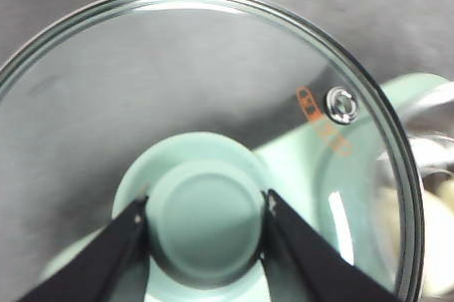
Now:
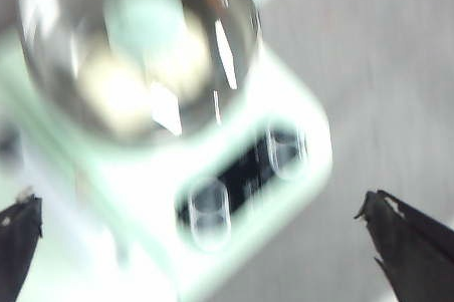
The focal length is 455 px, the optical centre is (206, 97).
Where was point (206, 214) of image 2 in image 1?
out of view
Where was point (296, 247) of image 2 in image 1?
out of view
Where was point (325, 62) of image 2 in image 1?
out of view
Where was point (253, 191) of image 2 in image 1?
out of view
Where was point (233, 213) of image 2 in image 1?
out of view
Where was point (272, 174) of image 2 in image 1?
out of view
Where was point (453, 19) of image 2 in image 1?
out of view
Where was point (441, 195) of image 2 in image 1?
out of view
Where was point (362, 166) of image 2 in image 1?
out of view
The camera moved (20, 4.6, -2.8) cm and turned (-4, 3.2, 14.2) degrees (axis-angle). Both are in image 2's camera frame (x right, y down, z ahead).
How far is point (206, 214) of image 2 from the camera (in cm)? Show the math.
Same point in image 1: out of view, so can't triangulate
Estimated depth ≈ 36.1 cm
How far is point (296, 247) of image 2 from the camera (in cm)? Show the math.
Same point in image 1: out of view, so can't triangulate
Estimated depth ≈ 42.7 cm
